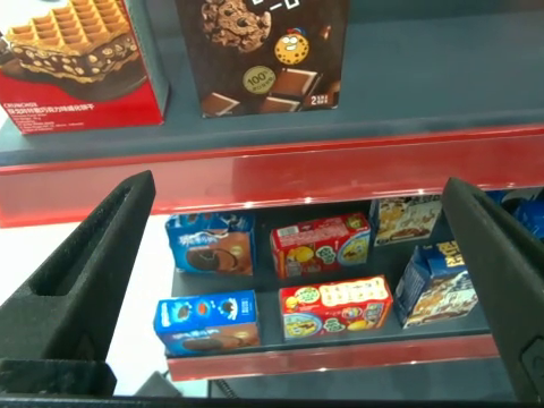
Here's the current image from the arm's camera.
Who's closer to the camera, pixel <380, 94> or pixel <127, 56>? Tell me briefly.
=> Pixel <127, 56> is closer to the camera.
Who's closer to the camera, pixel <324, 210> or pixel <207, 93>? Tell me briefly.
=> Pixel <207, 93> is closer to the camera.
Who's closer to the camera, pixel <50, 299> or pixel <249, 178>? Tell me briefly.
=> Pixel <50, 299> is closer to the camera.
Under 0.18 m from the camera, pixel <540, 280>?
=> Yes.
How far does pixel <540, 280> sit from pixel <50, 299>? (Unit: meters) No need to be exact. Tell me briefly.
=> Around 0.11 m.
